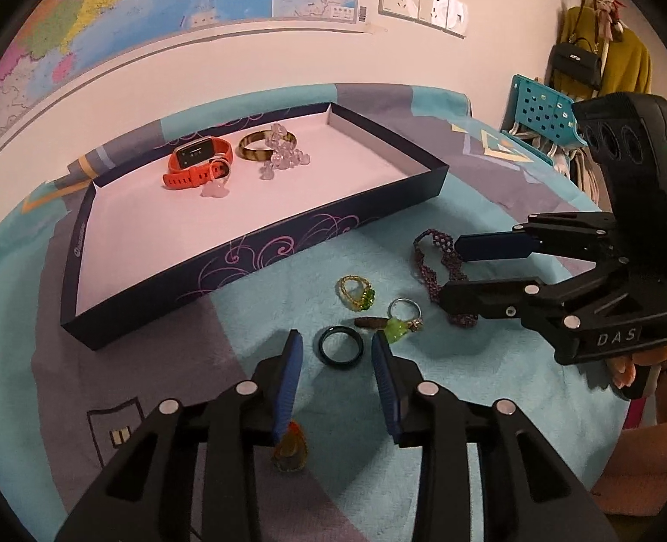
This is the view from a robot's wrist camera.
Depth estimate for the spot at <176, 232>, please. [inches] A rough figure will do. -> 7 in.
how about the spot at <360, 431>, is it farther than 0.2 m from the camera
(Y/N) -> N.
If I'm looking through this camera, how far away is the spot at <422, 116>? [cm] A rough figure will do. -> 37 cm.
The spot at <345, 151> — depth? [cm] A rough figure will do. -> 26 cm.
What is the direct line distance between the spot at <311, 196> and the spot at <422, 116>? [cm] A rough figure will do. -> 31 cm.
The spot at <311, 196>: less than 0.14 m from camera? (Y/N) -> N.
